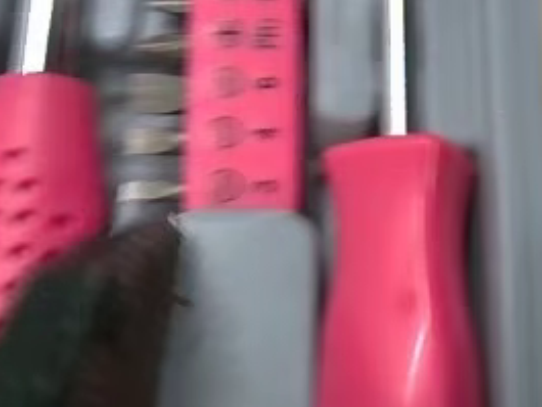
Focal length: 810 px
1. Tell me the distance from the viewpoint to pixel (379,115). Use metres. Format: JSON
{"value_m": 0.108}
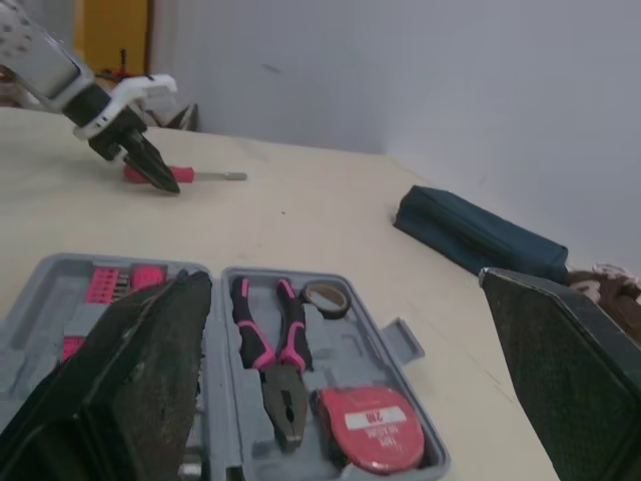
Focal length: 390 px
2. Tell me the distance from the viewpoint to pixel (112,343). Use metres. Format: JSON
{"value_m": 0.062}
